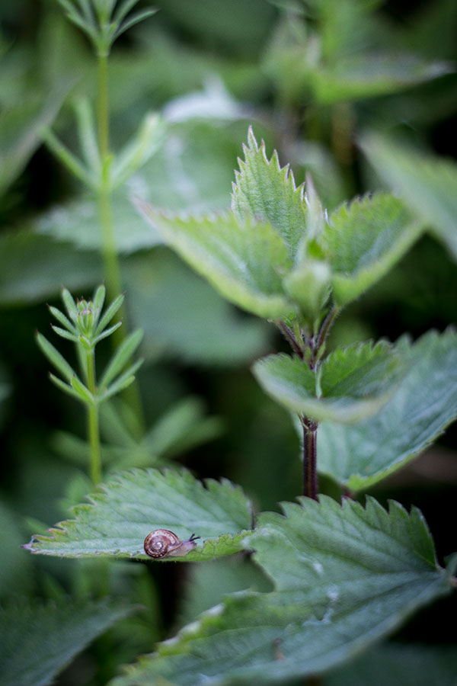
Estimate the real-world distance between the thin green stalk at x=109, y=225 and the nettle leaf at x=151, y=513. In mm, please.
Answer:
106 millimeters
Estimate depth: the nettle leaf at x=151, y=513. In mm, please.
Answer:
177 millimeters
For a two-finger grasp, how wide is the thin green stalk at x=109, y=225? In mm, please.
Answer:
3 millimeters
